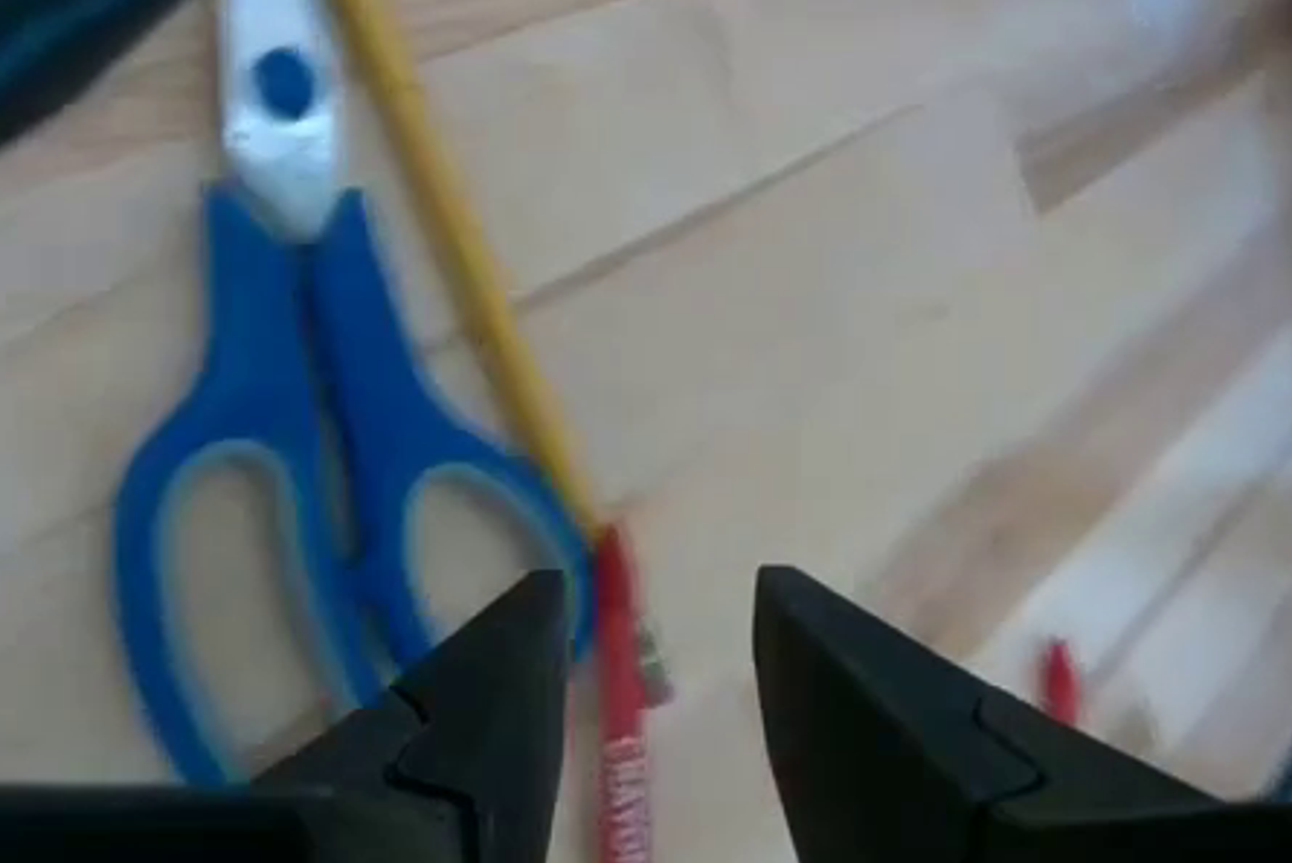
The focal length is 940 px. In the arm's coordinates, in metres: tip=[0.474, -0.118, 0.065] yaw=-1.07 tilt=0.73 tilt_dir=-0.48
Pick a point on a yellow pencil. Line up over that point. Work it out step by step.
Yellow pencil: at (454, 262)
Going straight down, the gripper lands at: (422, 575)
Error right in the picture ≈ 0.007 m
Error up in the picture ≈ 0.054 m
Picture right, in the arm's axes = (cos(yaw), sin(yaw)) = (cos(-1.07), sin(-1.07)) = (0.480, -0.877)
Picture up, in the arm's axes = (-sin(yaw), cos(yaw)) = (0.877, 0.480)
Move = error right × picture right + error up × picture up = 0.007 × (0.480, -0.877) + 0.054 × (0.877, 0.480) = (0.051, 0.020) m
Goal = tip + move = (0.474, -0.118) + (0.051, 0.020) = (0.525, -0.098) m
Distance to move = √(0.051² + 0.020²) = 0.055 m
Already lined up (within 0.02 m)? 0.055 ≥ 0.02, so no
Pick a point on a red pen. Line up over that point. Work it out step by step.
Red pen: at (622, 742)
Going straight down, the gripper lands at: (422, 575)
Error right in the picture ≈ 0.043 m
Error up in the picture ≈ -0.035 m
Picture right, in the arm's axes = (cos(yaw), sin(yaw)) = (cos(-1.07), sin(-1.07)) = (0.480, -0.877)
Picture up, in the arm's axes = (-sin(yaw), cos(yaw)) = (0.877, 0.480)
Move = error right × picture right + error up × picture up = 0.043 × (0.480, -0.877) + (-0.035) × (0.877, 0.480) = (-0.010, -0.055) m
Goal = tip + move = (0.474, -0.118) + (-0.010, -0.055) = (0.464, -0.173) m
Distance to move = √((-0.010)² + (-0.055)²) = 0.056 m
Already lined up (within 0.02 m)? 0.056 ≥ 0.02, so no
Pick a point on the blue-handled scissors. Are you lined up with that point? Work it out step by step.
Blue-handled scissors: at (312, 472)
Going straight down, the gripper lands at: (422, 575)
Error right in the picture ≈ -0.019 m
Error up in the picture ≈ 0.017 m
Picture right, in the arm's axes = (cos(yaw), sin(yaw)) = (cos(-1.07), sin(-1.07)) = (0.480, -0.877)
Picture up, in the arm's axes = (-sin(yaw), cos(yaw)) = (0.877, 0.480)
Move = error right × picture right + error up × picture up = -0.019 × (0.480, -0.877) + 0.017 × (0.877, 0.480) = (0.006, 0.025) m
Goal = tip + move = (0.474, -0.118) + (0.006, 0.025) = (0.480, -0.093) m
Distance to move = √(0.006² + 0.025²) = 0.026 m
Lined up (within 0.02 m)? 0.026 ≥ 0.02, so no
